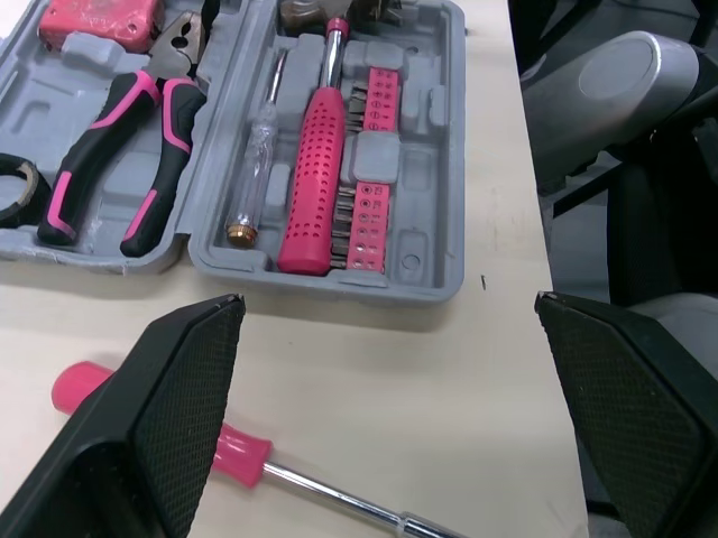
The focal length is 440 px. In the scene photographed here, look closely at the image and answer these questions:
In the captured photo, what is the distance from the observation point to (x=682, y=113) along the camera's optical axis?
332mm

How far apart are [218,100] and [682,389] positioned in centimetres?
22.8

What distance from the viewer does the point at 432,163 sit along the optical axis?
0.230m

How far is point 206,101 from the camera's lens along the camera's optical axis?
0.230 metres

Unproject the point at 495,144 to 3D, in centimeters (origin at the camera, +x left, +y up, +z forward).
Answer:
(-7.5, 6.8, 24.6)

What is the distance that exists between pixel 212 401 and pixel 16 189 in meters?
0.197

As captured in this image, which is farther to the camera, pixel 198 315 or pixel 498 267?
pixel 498 267

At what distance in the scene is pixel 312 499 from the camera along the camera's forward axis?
170 millimetres

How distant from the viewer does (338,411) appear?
18.3 centimetres

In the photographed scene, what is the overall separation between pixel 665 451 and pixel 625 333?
0.018 meters

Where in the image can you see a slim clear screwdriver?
(251,156)

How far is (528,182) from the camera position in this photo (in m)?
0.232

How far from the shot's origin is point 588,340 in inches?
3.16

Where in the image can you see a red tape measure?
(95, 17)

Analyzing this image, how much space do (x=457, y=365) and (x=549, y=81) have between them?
341 millimetres

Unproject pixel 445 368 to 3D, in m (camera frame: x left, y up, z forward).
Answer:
(-0.036, -0.044, 0.189)

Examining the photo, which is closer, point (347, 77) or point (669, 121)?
point (347, 77)

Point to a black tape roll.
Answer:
(10, 193)

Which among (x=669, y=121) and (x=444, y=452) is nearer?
(x=444, y=452)

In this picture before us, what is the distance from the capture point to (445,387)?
0.610 ft

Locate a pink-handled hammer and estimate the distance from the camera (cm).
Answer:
(314, 179), 21.0 cm
